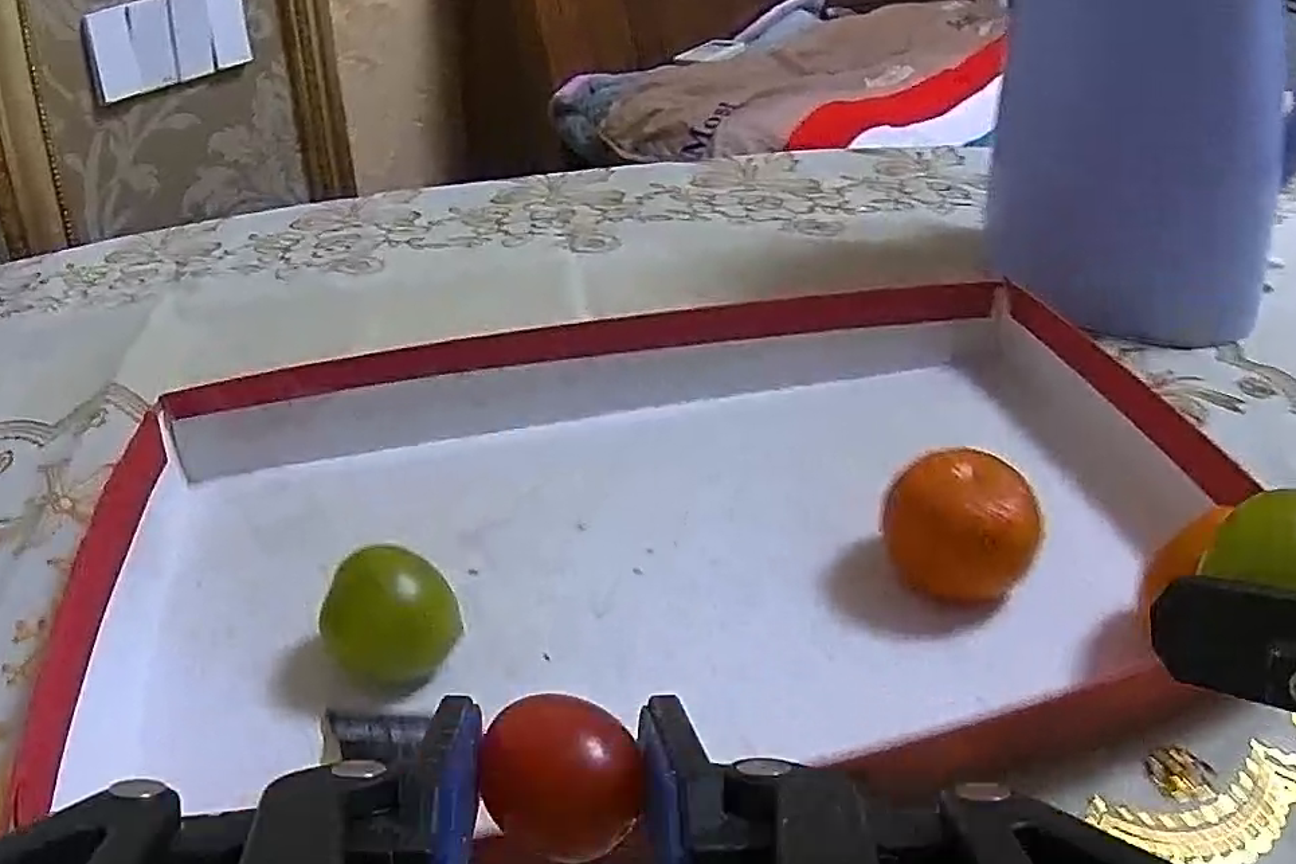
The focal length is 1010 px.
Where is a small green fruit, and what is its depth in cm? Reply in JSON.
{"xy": [388, 616], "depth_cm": 24.0}
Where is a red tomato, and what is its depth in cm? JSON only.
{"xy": [563, 777], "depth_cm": 13.2}
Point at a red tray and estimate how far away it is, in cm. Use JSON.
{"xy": [93, 582], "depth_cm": 25.3}
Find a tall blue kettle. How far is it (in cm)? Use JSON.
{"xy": [1161, 85], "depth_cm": 34.7}
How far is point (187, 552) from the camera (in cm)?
30.7
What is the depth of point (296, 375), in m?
0.33
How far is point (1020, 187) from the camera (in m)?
0.42
